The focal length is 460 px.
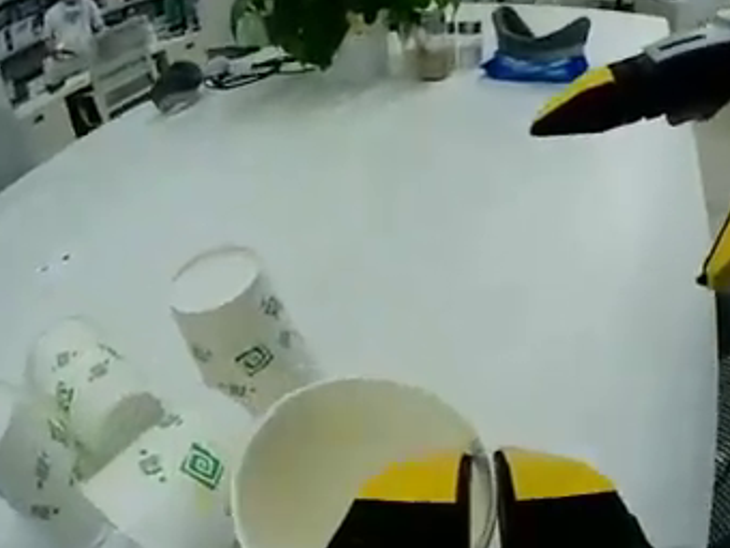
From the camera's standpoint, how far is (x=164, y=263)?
0.400 metres

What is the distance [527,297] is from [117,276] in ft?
1.217

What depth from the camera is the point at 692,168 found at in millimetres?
373

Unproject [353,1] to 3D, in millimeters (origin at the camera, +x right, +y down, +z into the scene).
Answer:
(-40, -428, 633)

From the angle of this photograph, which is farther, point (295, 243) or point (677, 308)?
point (295, 243)

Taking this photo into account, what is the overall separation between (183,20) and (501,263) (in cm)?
430.6

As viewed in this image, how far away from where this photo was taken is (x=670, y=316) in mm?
243

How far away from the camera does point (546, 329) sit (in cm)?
26.1

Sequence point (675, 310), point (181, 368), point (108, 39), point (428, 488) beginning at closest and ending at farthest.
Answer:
point (428, 488), point (675, 310), point (181, 368), point (108, 39)

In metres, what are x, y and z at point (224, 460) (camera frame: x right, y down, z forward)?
(-0.064, 0.079, 0.178)

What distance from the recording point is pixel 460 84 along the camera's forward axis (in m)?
0.675

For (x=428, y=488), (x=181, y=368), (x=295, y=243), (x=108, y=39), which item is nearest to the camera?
(x=428, y=488)

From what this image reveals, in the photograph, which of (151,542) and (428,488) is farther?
(151,542)

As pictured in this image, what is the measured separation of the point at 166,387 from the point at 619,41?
45.92 inches

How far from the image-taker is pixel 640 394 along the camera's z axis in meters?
0.208

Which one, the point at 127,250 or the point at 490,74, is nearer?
the point at 127,250

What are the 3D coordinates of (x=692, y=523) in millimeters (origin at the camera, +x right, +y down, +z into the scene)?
(140, 122, 145)

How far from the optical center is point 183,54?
2714 mm

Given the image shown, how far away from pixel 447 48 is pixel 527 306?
0.587 metres

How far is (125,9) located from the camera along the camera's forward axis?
3.982 metres

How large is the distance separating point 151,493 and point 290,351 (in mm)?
109

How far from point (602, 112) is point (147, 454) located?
10.16 inches

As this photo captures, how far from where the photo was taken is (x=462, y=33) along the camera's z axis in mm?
717
